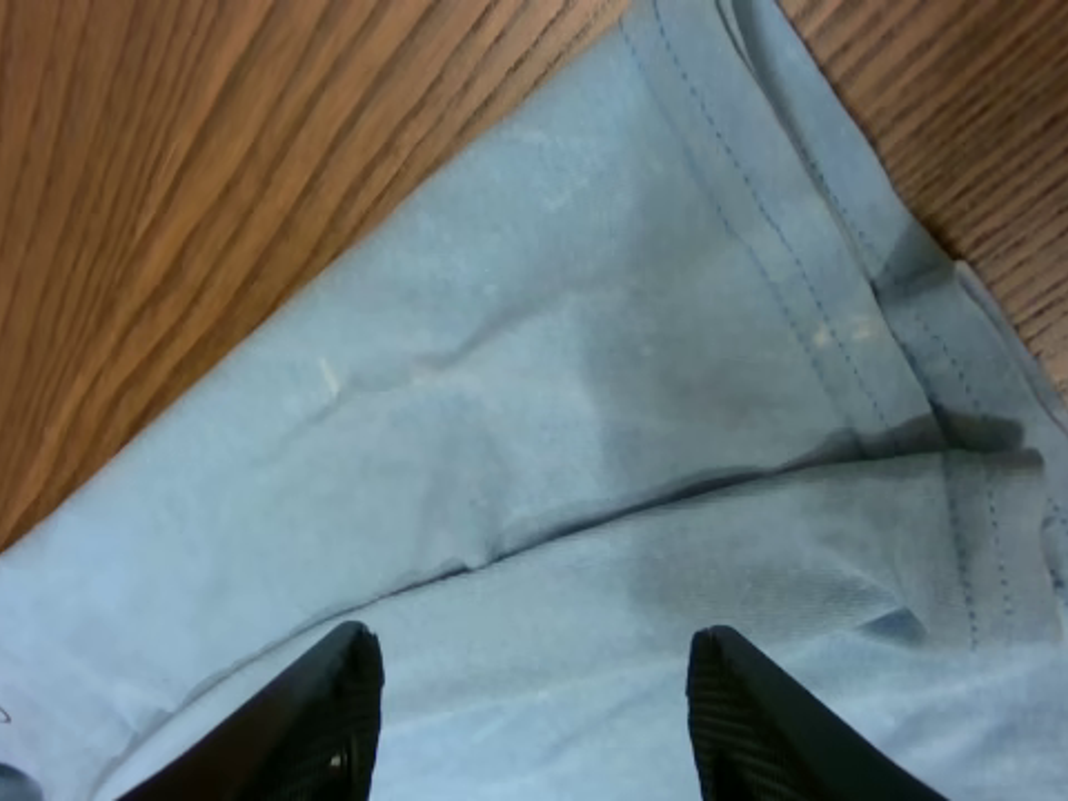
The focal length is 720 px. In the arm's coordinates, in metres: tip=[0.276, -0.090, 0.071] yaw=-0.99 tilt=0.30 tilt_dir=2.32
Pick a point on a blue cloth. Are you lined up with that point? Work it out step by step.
Blue cloth: at (644, 408)
Going straight down, the gripper lands at: (638, 397)
Gap right in the picture ~ 0.002 m
Gap up in the picture ~ -0.002 m
Picture right, in the arm's axes = (cos(yaw), sin(yaw)) = (cos(-0.99), sin(-0.99)) = (0.549, -0.836)
Picture up, in the arm's axes = (-sin(yaw), cos(yaw)) = (0.836, 0.549)
Move = gap right * picture right + gap up * picture up = 0.002 * (0.549, -0.836) + (-0.002) * (0.836, 0.549) = (-0.001, -0.003) m
New position = tip + move = (0.276, -0.090) + (-0.001, -0.003) = (0.275, -0.093) m
Length of the move = sqrt((-0.001)**2 + (-0.003)**2) = 0.003 m
Lined up (within 0.02 m)? 0.003 < 0.02, so yes
